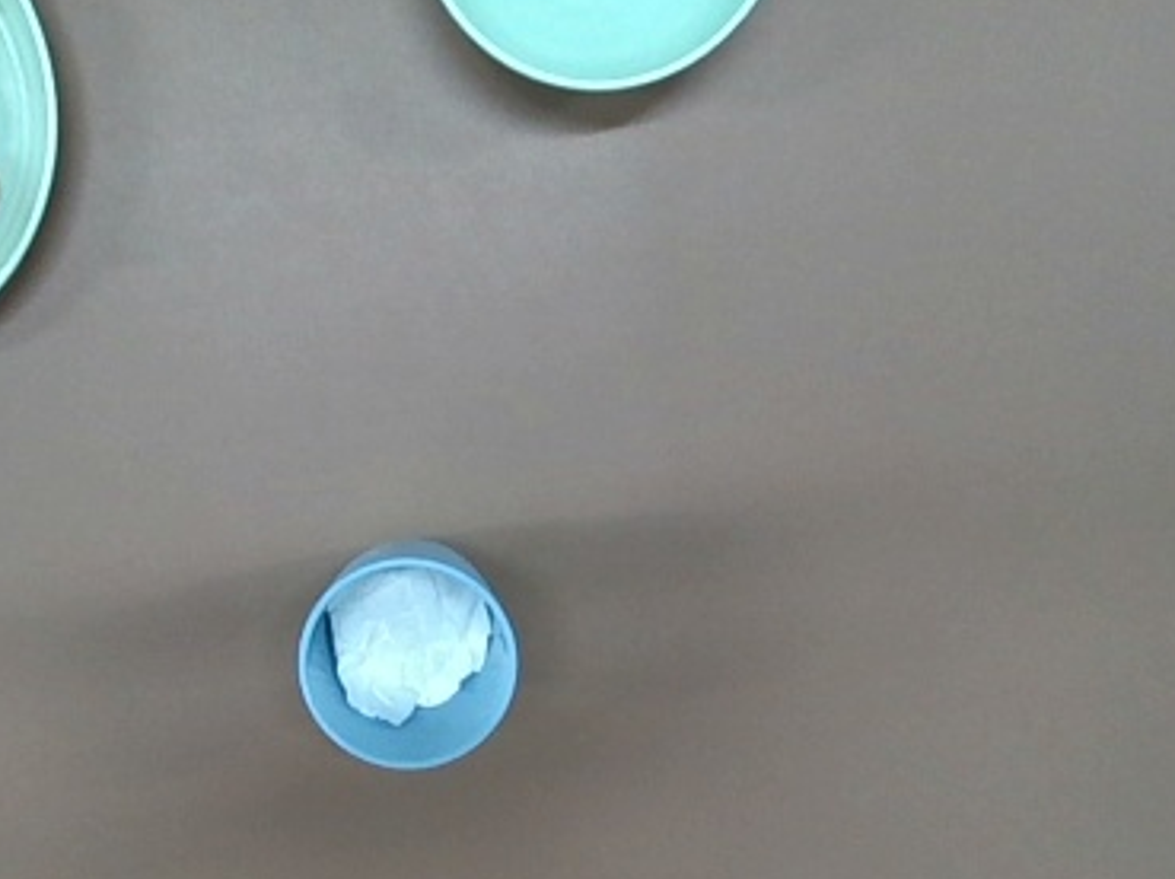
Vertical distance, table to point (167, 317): 0.0 inches
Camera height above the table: 20.8 inches
